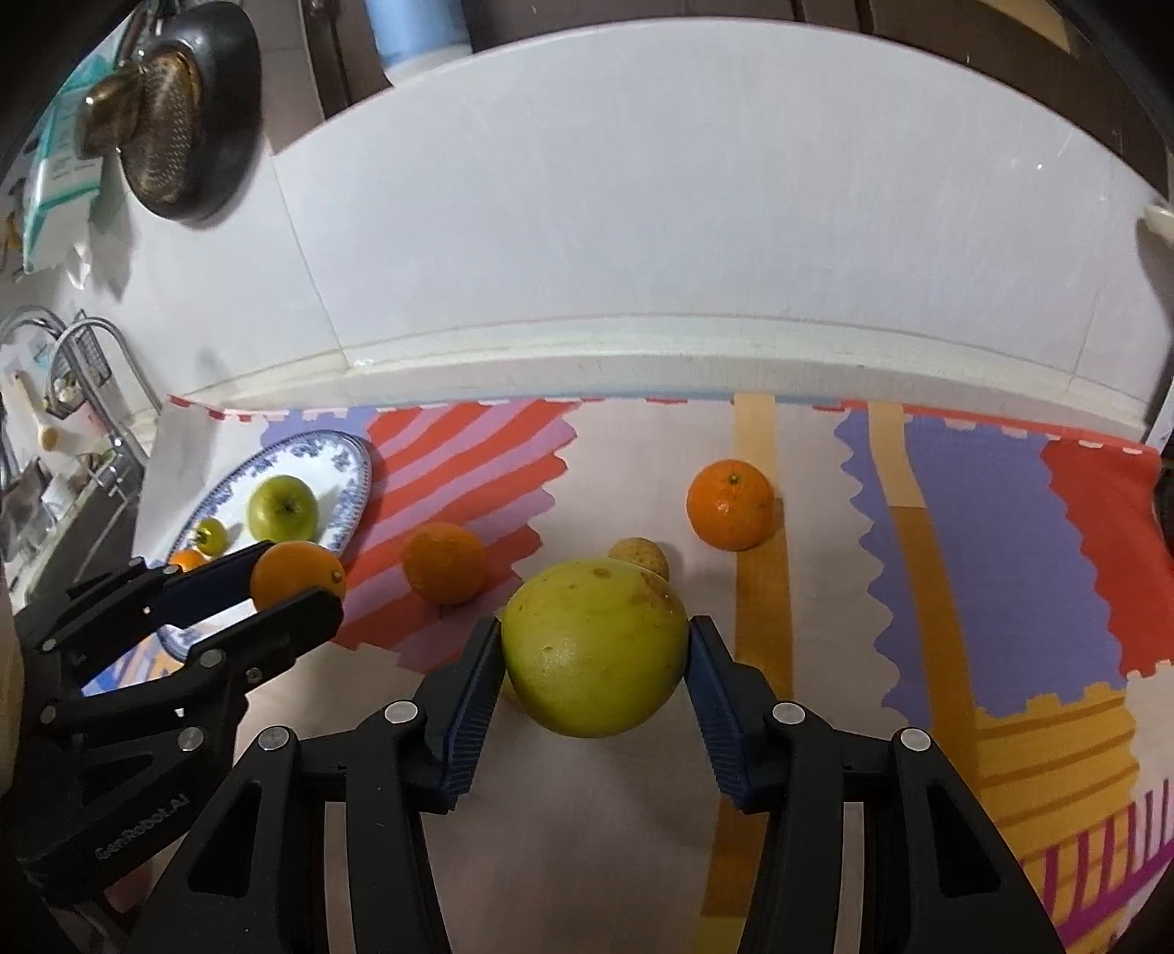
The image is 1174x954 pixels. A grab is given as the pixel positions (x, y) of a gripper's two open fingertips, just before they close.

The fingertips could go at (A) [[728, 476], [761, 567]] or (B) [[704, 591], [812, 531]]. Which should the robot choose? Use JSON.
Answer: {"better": "A", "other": "slips"}

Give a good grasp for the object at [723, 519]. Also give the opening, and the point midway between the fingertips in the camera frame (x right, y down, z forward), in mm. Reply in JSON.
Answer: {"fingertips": [[664, 512], [792, 527]], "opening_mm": 62, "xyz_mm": [63, 7, 206]}

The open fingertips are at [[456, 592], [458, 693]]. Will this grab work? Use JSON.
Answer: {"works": false, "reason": "finger_hits_object"}

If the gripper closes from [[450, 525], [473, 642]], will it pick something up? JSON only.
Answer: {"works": true}

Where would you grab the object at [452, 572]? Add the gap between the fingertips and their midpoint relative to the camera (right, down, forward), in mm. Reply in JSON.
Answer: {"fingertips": [[393, 596], [520, 552]], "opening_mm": 68, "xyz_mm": [-66, 33, 206]}

